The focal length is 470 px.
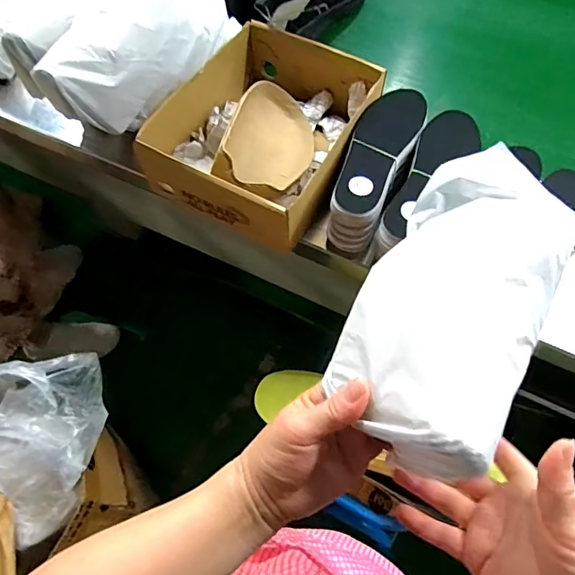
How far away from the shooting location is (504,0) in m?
0.941

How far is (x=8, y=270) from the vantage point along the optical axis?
91.1 centimetres

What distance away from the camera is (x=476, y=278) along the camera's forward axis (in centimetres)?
29.1

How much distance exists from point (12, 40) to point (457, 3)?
0.826 metres

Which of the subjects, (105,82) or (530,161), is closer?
(105,82)

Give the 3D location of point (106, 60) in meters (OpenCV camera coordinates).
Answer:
(-0.197, -0.248, 0.514)

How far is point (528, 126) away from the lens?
75.8 centimetres

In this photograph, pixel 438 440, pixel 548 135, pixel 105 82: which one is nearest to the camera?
pixel 438 440

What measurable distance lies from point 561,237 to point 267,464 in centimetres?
24.9

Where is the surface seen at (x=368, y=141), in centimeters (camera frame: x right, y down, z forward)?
(9.9, -17.8, 57.2)

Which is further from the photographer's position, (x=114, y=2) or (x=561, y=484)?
(x=114, y=2)

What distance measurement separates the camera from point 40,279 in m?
0.999

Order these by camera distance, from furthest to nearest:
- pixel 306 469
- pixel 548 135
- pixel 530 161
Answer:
pixel 548 135
pixel 530 161
pixel 306 469

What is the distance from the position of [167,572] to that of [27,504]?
25.41 inches

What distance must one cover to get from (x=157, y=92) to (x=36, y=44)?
14.1 cm

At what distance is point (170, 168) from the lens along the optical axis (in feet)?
1.873

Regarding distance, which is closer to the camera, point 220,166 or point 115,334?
point 220,166

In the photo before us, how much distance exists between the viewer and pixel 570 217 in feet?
1.099

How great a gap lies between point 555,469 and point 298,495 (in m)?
0.148

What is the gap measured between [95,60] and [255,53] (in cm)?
26.3

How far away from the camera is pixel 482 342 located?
27.2 cm

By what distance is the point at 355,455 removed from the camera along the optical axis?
309mm

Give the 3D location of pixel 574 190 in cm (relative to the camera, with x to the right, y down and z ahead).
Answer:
(35.0, -11.8, 57.2)
